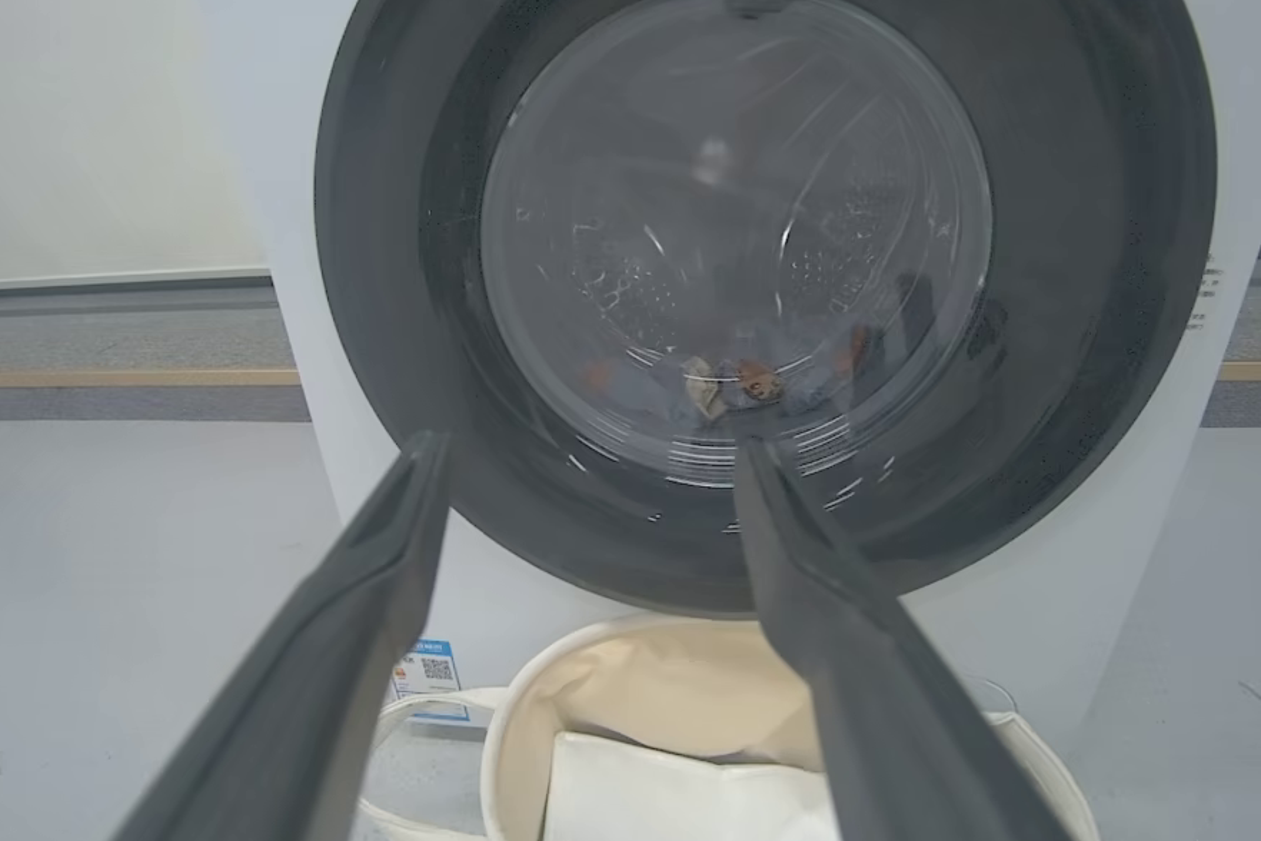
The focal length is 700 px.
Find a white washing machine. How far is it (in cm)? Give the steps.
Location: (795, 162)
Opposite edges: (285, 311), (1235, 311)
Size in pixels = 1235 - 285 = 950 px
Real size: about 59.3 cm
Depth = focal length * real size / size in pixels = 700 * 59.3 / 950 = 43.7 cm
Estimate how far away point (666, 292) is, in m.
0.487
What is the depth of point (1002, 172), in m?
0.364
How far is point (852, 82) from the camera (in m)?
0.374
